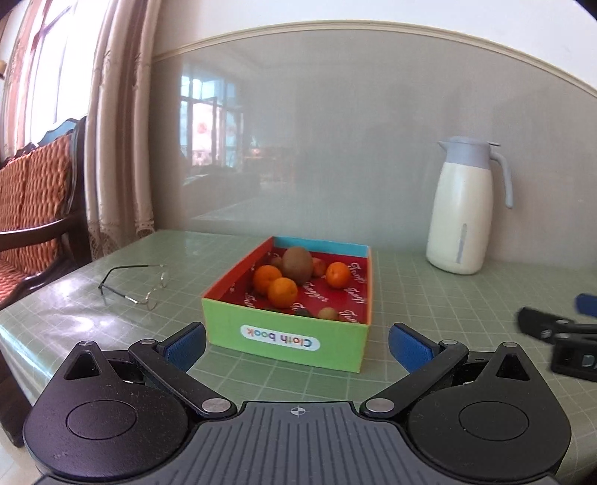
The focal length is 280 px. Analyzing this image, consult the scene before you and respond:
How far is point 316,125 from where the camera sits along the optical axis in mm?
580

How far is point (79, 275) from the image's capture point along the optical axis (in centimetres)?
39.9

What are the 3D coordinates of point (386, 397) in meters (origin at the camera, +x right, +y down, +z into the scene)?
(0.023, 0.036, 0.064)

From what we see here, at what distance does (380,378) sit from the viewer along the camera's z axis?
0.793 ft

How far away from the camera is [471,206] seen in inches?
17.09

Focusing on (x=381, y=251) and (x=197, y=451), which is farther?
(x=381, y=251)

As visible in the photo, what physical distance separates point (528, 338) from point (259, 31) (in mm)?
828

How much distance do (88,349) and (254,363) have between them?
20.0cm

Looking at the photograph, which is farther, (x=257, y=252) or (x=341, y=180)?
(x=341, y=180)

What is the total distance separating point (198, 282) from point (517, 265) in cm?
69.5

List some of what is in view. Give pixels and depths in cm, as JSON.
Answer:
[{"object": "cardboard box", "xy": [287, 337], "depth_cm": 25.0}, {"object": "kiwi", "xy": [296, 263], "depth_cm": 40.6}]

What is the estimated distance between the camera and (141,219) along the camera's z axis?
68.8 cm

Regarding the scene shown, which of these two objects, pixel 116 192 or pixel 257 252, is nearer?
pixel 257 252

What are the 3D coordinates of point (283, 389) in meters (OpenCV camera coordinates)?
(-0.013, 0.116, 0.228)

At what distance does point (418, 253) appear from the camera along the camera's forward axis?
1.908 ft

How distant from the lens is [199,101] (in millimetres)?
621

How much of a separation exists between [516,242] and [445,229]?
0.27 meters

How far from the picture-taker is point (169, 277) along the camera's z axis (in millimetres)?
429
